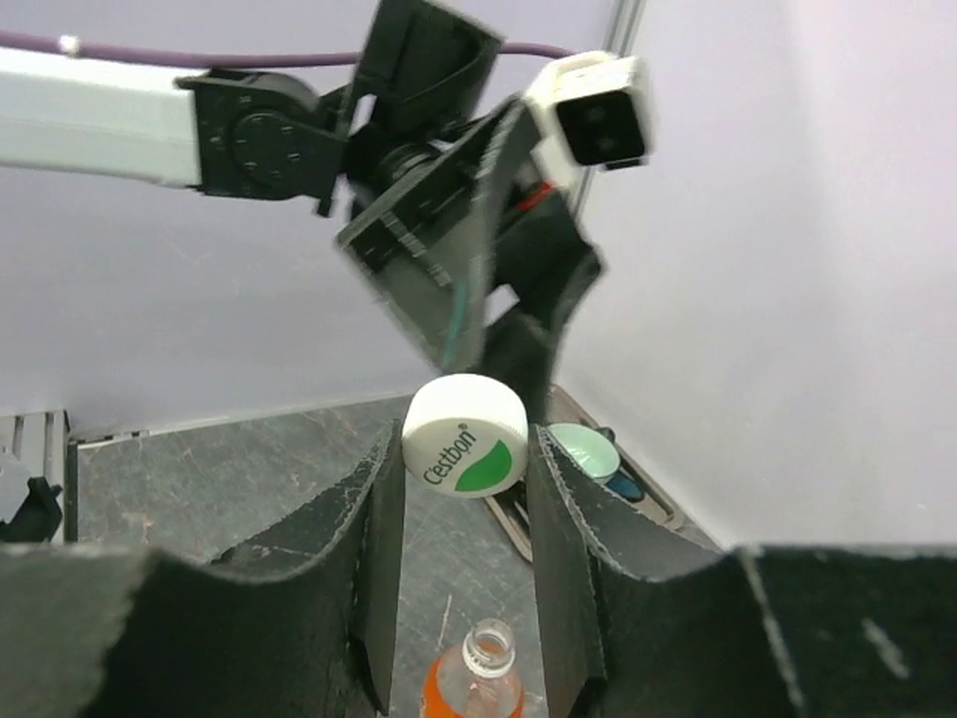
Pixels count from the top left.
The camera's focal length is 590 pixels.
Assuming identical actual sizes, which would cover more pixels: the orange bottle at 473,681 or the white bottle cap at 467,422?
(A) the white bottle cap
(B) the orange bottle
A
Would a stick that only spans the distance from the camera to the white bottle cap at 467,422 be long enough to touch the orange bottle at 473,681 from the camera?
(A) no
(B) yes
A
